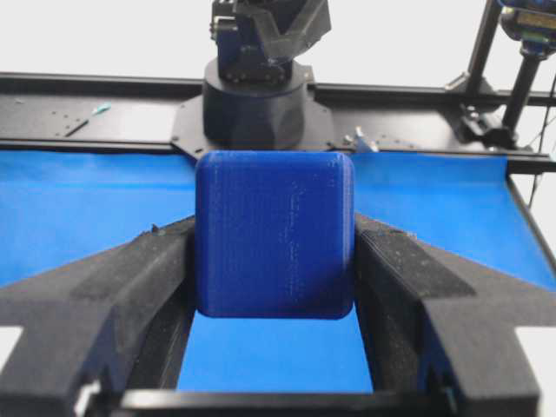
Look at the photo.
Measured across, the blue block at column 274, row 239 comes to 0.039 m.
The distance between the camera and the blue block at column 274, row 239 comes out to 0.135 m.
